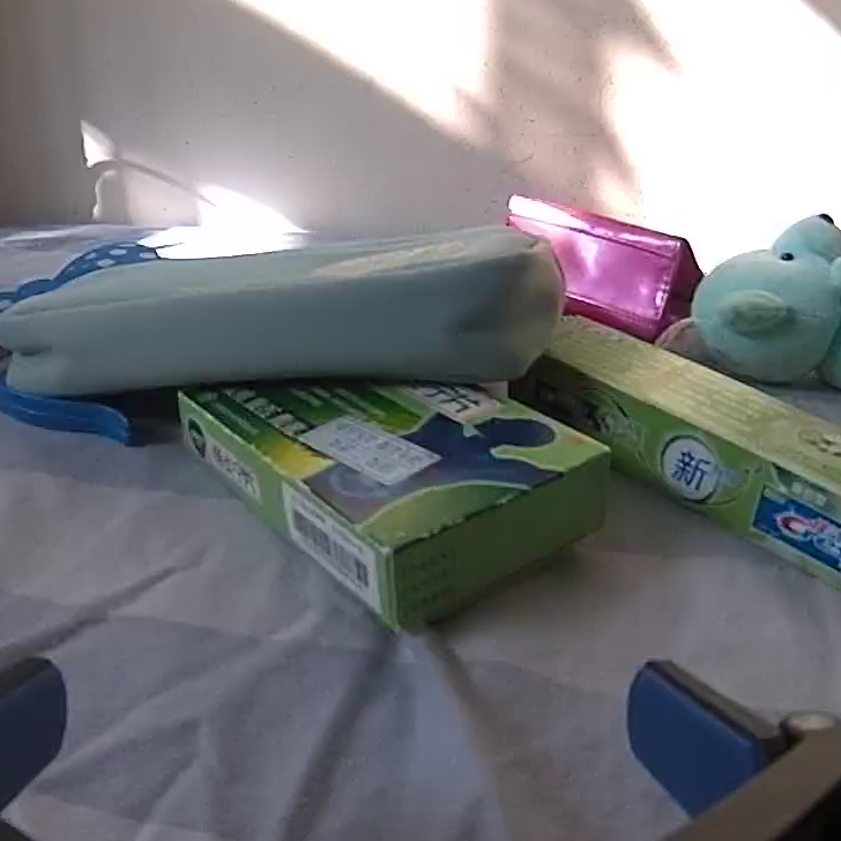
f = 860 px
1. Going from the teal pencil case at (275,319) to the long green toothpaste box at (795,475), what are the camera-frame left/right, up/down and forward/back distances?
Right: 0.158 m, down: 0.050 m, back: 0.043 m
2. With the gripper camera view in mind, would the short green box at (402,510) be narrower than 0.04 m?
No
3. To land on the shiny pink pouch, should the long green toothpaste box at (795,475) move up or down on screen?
Up
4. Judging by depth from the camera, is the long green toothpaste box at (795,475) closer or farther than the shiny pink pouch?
Closer
